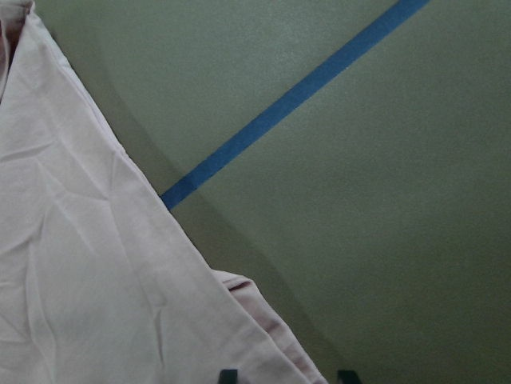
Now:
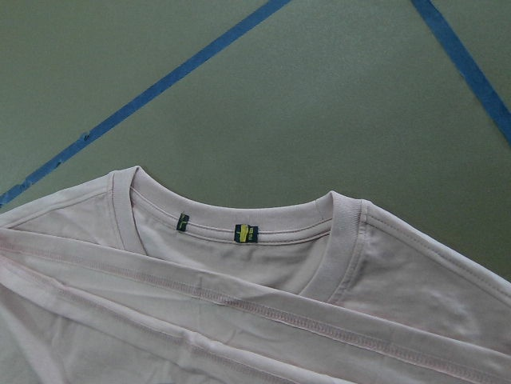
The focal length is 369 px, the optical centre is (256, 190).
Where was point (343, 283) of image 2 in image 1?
out of view
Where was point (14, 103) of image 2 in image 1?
out of view
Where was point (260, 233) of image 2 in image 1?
out of view
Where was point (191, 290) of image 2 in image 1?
out of view
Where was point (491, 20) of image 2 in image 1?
out of view
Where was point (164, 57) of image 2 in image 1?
[180, 148]
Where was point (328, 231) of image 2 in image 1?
out of view
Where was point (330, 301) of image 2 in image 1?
out of view
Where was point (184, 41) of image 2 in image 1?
[208, 123]
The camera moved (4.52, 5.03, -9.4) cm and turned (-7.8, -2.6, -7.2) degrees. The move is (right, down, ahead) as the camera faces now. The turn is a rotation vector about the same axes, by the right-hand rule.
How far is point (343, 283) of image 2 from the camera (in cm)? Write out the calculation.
Match in image 1: out of view, so can't triangulate
Depth ≈ 23.2 cm
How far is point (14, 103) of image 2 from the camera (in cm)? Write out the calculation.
Match in image 1: out of view, so can't triangulate
Depth ≈ 33.7 cm
